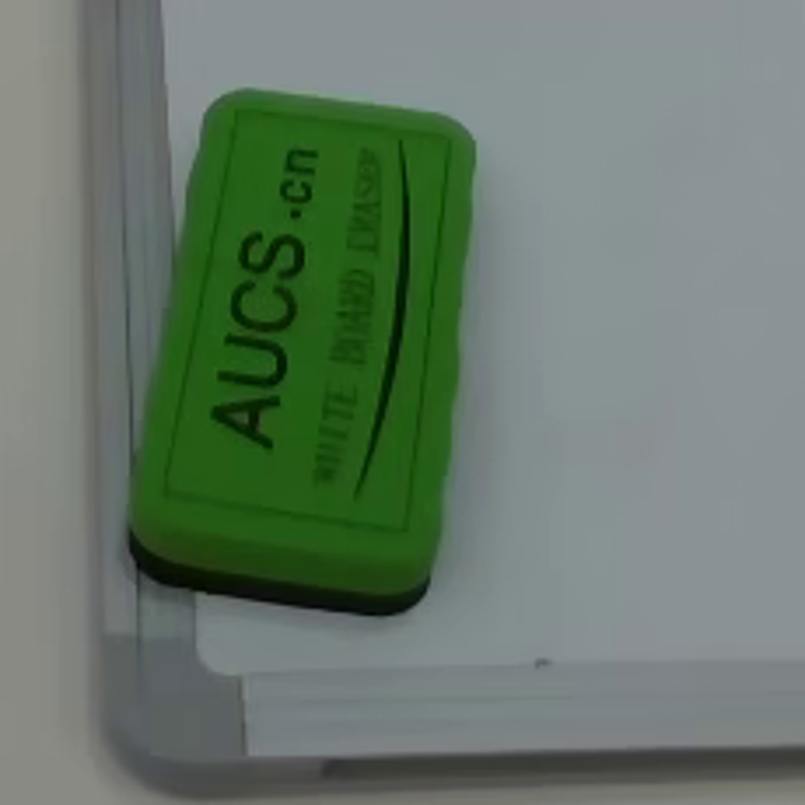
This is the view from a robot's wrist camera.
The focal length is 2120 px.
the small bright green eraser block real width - 5.6 centimeters
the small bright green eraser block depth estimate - 39.0 centimeters
